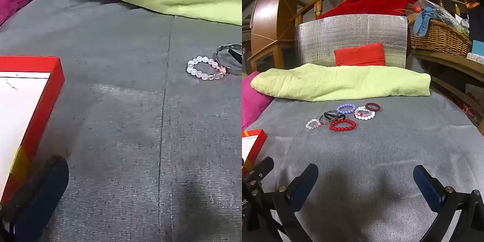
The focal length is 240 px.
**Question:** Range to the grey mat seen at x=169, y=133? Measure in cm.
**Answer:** 22.0 centimetres

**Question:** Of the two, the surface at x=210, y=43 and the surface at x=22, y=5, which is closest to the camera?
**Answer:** The surface at x=210, y=43

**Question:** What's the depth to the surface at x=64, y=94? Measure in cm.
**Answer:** 26.1 centimetres

